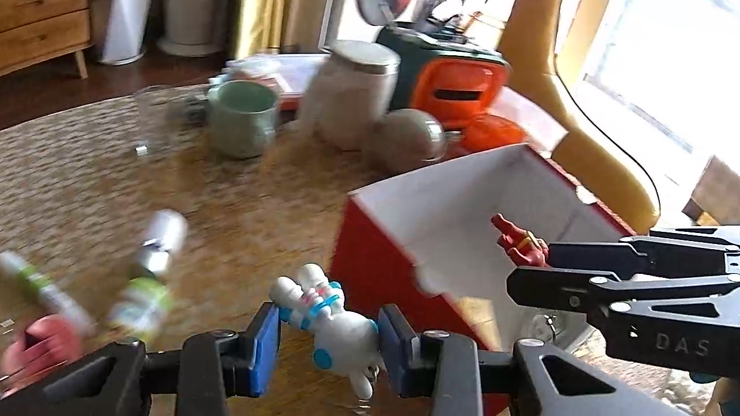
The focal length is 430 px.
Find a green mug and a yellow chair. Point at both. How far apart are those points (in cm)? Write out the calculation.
Green mug: pixel (241, 117), depth ~ 47.8 cm
Yellow chair: pixel (533, 38), depth ~ 95.7 cm
Offset across the image ~ 70.7 cm
Depth offset = 95.7 - 47.8 = 47.9 cm
Total distance = sqrt(offset across the image**2 + depth offset**2) = sqrt(70.7**2 + 47.9**2) = 85.4 cm
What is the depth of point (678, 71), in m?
1.854
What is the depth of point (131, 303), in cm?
30.4
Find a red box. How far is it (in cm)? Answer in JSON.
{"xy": [380, 258], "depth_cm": 33.6}
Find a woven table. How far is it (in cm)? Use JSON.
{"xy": [45, 184], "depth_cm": 43.6}
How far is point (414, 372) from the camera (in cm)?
9.7
